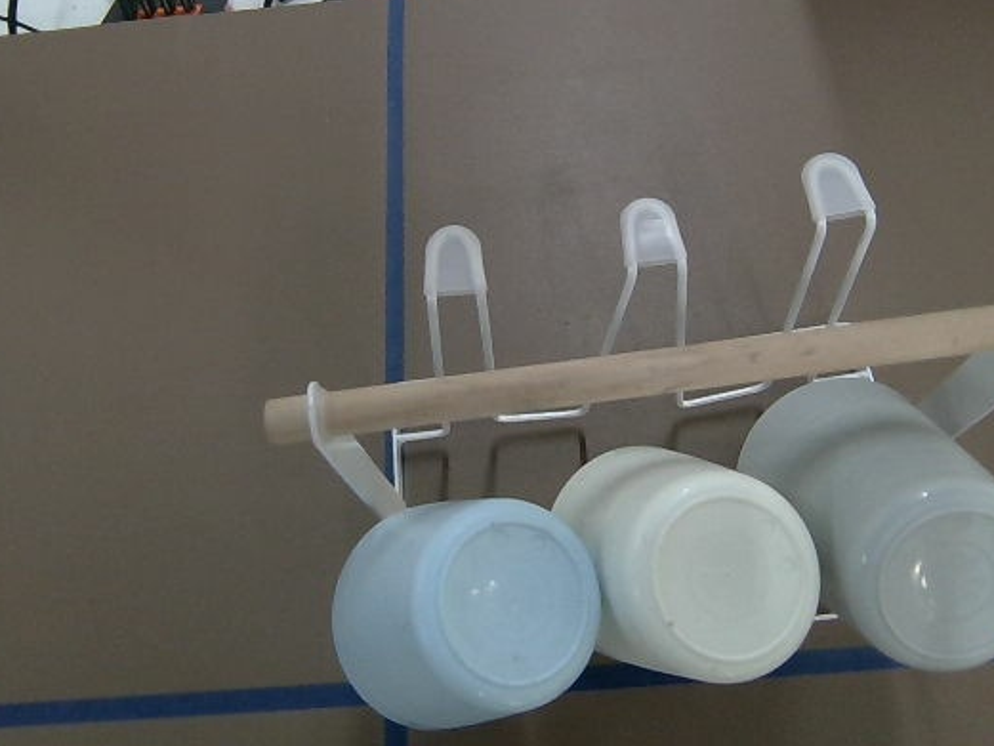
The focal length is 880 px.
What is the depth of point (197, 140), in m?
0.521
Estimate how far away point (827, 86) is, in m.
0.500
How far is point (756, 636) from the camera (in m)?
0.240
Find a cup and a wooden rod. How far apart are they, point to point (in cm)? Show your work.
Cup: pixel (933, 556), depth ≈ 24.0 cm
Wooden rod: pixel (911, 338), depth ≈ 25.6 cm
Gap across the image ≈ 5.8 cm
Depth gap = 25.6 − 24.0 = 1.6 cm
Total distance = √(gap across the image² + depth gap²) = √(5.8² + 1.6²) = 6.0 cm
